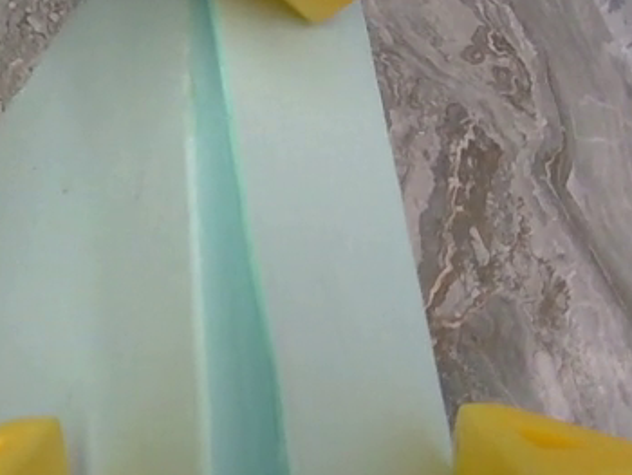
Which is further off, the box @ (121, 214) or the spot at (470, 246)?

It would be the spot at (470, 246).

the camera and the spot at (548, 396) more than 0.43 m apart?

no

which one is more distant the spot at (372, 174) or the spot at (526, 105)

It would be the spot at (526, 105).

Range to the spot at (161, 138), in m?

I'd say 0.104 m.

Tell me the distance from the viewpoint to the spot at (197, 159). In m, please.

0.096 m or so.

